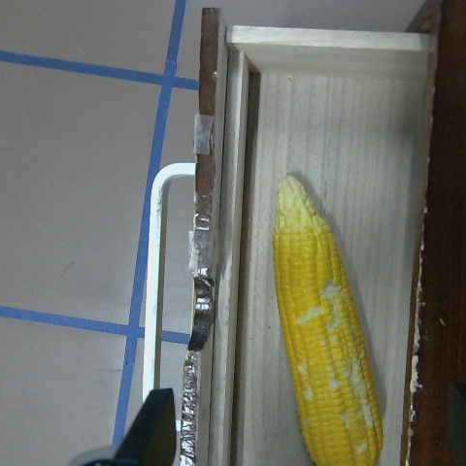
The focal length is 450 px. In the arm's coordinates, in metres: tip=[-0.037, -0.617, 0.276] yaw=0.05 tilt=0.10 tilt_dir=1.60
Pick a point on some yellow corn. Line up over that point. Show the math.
Yellow corn: at (323, 337)
Spot straight below the gripper: (294, 329)
Offset right in the image ≈ 0.017 m
Offset up in the image ≈ -0.004 m
Image right, in the arm's axes = (cos(yaw), sin(yaw)) = (cos(0.05), sin(0.05)) = (0.999, 0.050)
Image up, in the arm's axes = (-sin(yaw), cos(yaw)) = (-0.050, 0.999)
Move = offset right × image right + offset up × image up = 0.017 × (0.999, 0.050) + (-0.004) × (-0.050, 0.999) = (0.017, -0.003) m
New position = tip + move = (-0.037, -0.617) + (0.017, -0.003) = (-0.020, -0.620) m
Length of the move = √(0.017² + (-0.003)²) = 0.017 m
Lined up before moving (within 0.02 m)? 0.017 < 0.02, so yes
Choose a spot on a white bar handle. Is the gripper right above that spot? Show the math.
White bar handle: at (172, 172)
Spot straight below the gripper: (294, 329)
Offset right in the image ≈ -0.081 m
Offset up in the image ≈ 0.100 m
Image right, in the arm's axes = (cos(yaw), sin(yaw)) = (cos(0.05), sin(0.05)) = (0.999, 0.050)
Image up, in the arm's axes = (-sin(yaw), cos(yaw)) = (-0.050, 0.999)
Move = offset right × image right + offset up × image up = -0.081 × (0.999, 0.050) + 0.100 × (-0.050, 0.999) = (-0.086, 0.096) m
New position = tip + move = (-0.037, -0.617) + (-0.086, 0.096) = (-0.123, -0.521) m
Length of the move = √((-0.086)² + 0.096²) = 0.129 m
Lined up (within 0.02 m)? 0.129 ≥ 0.02, so no
